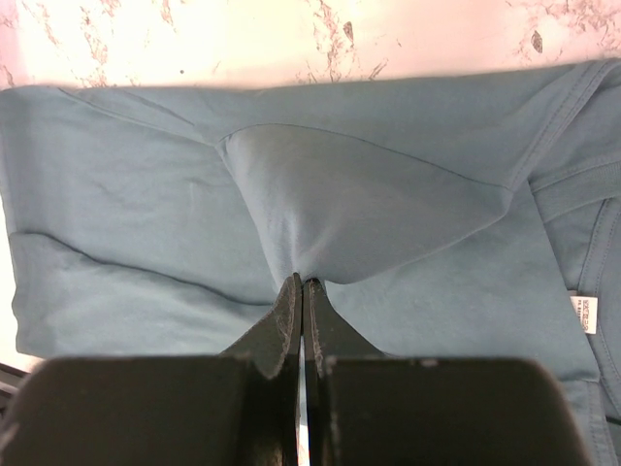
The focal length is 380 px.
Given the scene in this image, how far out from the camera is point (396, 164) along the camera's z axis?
27.4cm

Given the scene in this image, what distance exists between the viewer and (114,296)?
16.88 inches

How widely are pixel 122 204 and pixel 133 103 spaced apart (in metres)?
0.11

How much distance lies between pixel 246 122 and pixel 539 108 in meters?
0.22

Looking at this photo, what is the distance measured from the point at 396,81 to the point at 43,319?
0.52 m

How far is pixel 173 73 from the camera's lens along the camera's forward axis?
362 millimetres

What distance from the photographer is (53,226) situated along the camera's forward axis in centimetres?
46.4

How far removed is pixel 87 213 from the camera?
435 millimetres

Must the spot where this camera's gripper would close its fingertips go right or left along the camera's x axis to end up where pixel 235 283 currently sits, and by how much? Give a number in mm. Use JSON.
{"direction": "left", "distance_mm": 67}

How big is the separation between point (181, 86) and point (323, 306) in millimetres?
322

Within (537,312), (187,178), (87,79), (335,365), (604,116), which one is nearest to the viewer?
(335,365)

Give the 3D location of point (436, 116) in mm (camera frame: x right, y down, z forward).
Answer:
(89, -82, 264)

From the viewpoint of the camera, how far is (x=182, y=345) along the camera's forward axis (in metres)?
0.40

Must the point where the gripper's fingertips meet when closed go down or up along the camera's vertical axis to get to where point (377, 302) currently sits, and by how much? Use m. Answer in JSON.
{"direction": "down", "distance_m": 0.034}

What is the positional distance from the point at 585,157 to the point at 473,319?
0.419 ft

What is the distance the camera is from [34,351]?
50.4cm

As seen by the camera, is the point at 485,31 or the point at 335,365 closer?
the point at 335,365

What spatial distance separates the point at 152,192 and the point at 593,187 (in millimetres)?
371

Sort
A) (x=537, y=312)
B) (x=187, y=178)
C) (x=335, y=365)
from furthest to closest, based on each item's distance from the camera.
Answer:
(x=187, y=178) > (x=537, y=312) > (x=335, y=365)

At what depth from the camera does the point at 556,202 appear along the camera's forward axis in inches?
9.53

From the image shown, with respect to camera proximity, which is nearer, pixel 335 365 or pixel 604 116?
pixel 335 365

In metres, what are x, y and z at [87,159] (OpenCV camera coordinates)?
(-0.249, -0.084, 0.425)

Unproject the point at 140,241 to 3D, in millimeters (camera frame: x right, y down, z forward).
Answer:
(-180, 8, 404)

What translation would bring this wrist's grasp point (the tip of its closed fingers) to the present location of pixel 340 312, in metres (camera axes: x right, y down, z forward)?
(0.028, 0.044, 0.167)

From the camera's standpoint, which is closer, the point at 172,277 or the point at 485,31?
the point at 485,31

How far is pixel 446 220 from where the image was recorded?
243 millimetres

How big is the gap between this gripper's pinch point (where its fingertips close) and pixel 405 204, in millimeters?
125
